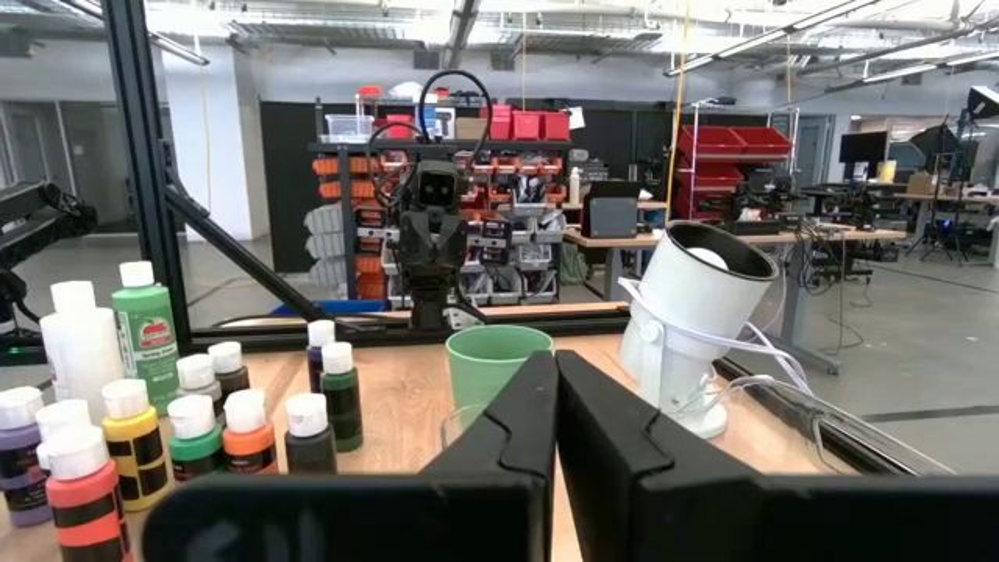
Query: Sweeping your gaze down the frame from its upper edge, which would you notice first, the red bottle seen at [81, 486] or the green cup?
Result: The green cup
Query: To nest the red bottle seen at [81, 486] onto the green cup, which horizontal direction must the red bottle seen at [81, 486] move as the camera sees it: left or right?
Result: Right
Query: In a horizontally flipped copy of this image, which side of the green cup would the red bottle seen at [81, 486] be on, right or left?
Result: Right
Query: If pixels are streamed from the bottom row upward, does the green cup arrive after the red bottle seen at [81, 486]?
Result: Yes
